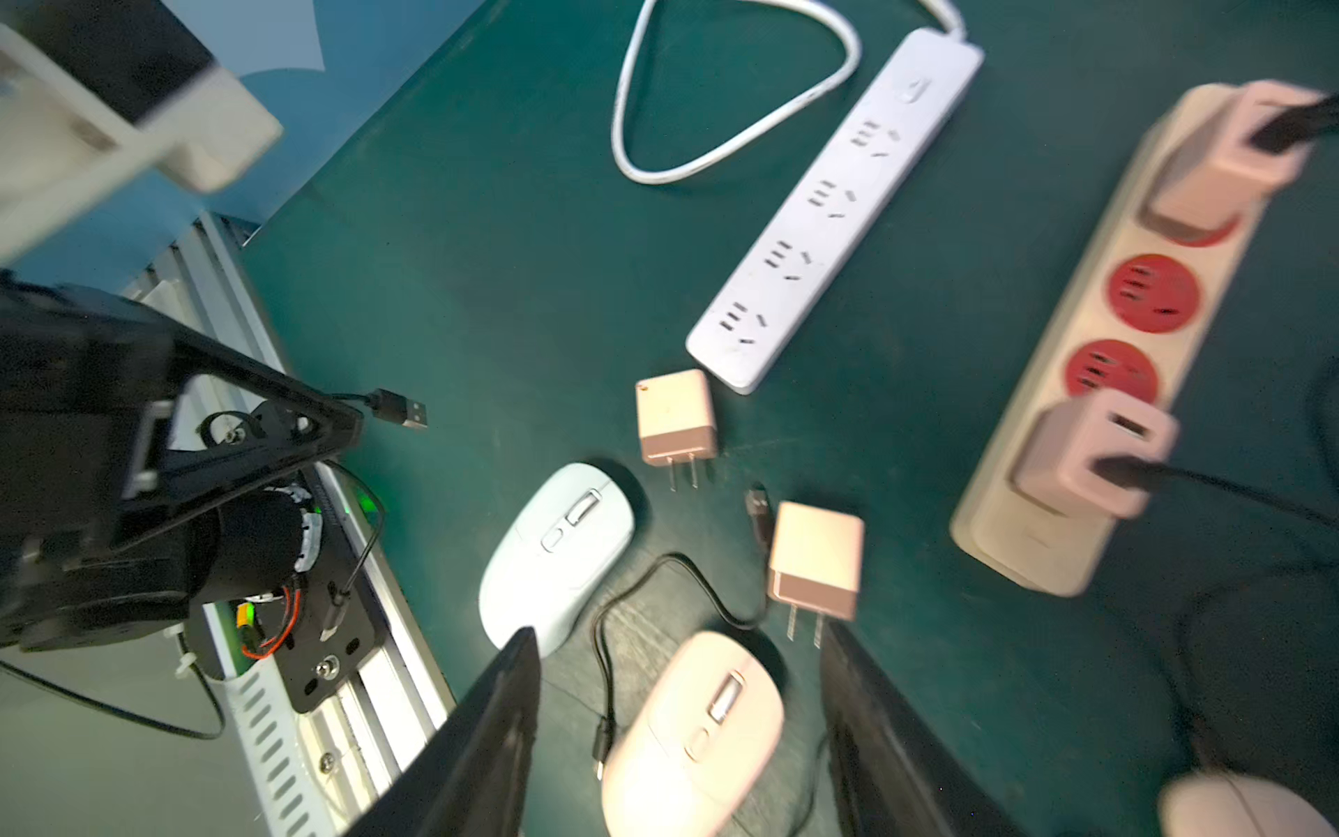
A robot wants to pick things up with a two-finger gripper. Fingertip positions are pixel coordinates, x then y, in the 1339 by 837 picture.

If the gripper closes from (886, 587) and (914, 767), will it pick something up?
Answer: No

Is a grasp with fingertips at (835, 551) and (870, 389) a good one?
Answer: No

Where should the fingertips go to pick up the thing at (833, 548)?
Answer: [[753, 542], [877, 573]]

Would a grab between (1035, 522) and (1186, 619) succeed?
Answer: No

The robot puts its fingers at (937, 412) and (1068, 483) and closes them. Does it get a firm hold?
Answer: No

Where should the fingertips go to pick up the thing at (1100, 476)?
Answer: [[1016, 426], [1160, 503]]

